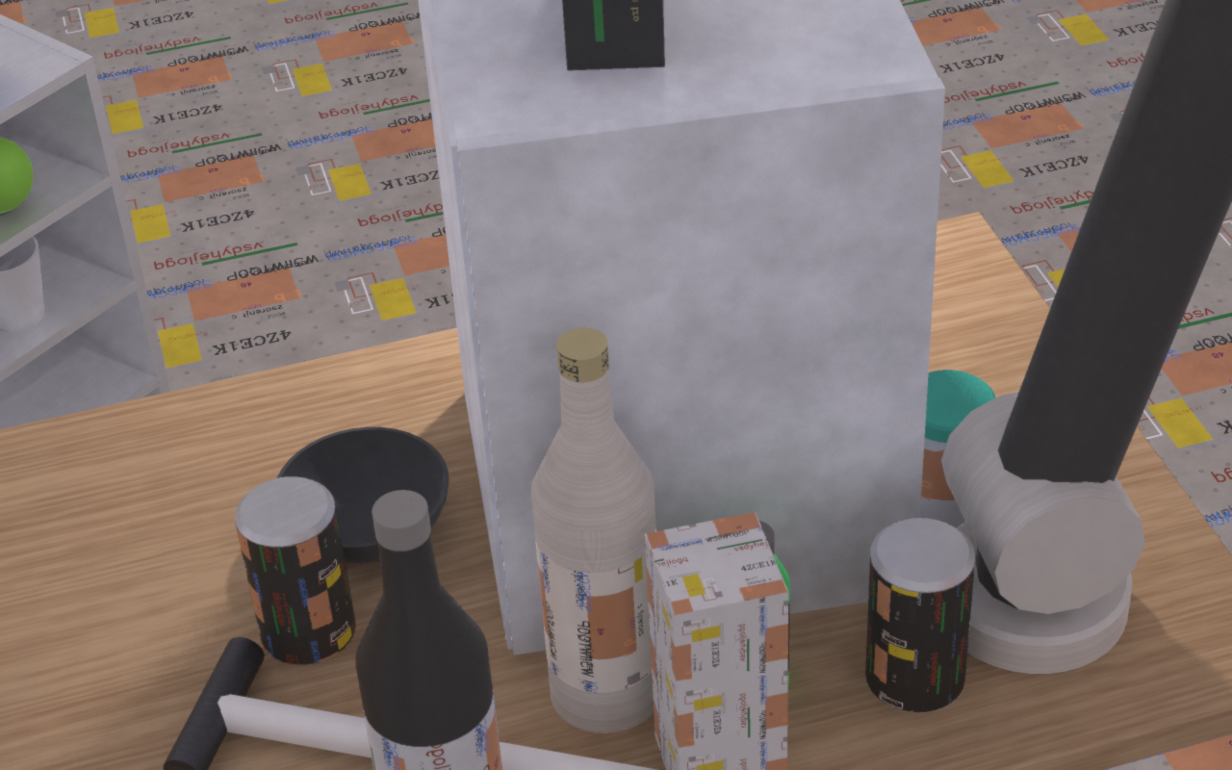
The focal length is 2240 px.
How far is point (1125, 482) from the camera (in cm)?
162.9
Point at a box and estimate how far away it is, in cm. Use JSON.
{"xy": [718, 646], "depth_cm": 132.0}
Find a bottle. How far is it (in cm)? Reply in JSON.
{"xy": [594, 551], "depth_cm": 136.2}
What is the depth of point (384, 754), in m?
1.292
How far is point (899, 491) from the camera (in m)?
1.486
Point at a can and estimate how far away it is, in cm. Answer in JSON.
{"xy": [295, 570], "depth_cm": 146.5}
